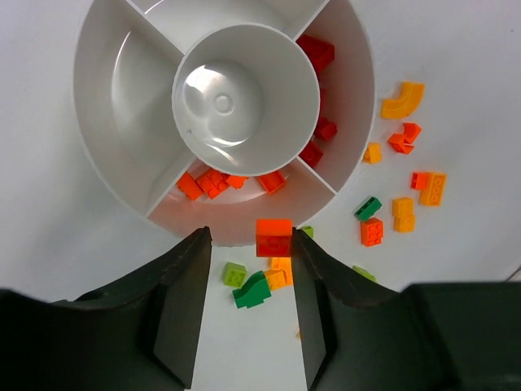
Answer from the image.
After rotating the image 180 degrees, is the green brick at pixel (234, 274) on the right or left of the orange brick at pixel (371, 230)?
right

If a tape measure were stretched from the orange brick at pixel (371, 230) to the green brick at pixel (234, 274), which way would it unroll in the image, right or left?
left

